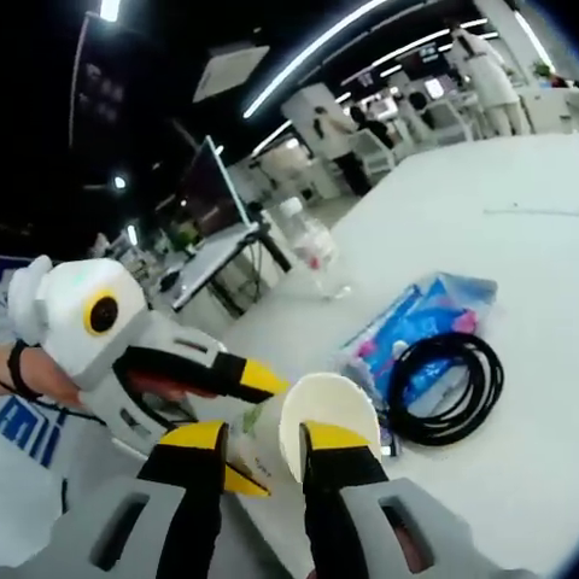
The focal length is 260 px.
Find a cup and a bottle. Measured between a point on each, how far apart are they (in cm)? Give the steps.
Cup: at (264, 443), depth ≈ 10.3 cm
Bottle: at (310, 240), depth ≈ 36.4 cm
Offset in the image plane ≈ 17.1 cm
Depth offset = 36.4 − 10.3 = 26.1 cm
Total distance = √(offset in the image plane² + depth offset²) = √(17.1² + 26.1²) = 31.2 cm
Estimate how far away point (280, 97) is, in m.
3.445
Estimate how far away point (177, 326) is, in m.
0.188
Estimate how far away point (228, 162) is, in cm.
444.5
